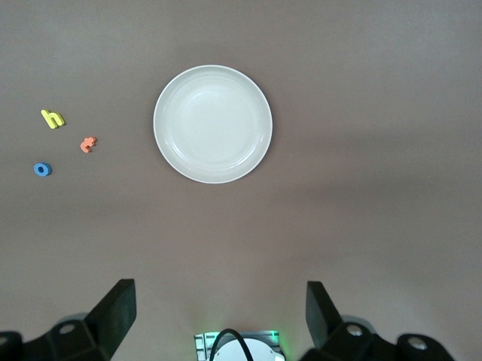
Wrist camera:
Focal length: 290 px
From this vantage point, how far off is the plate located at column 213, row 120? 50.3 centimetres
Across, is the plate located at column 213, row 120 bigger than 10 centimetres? yes
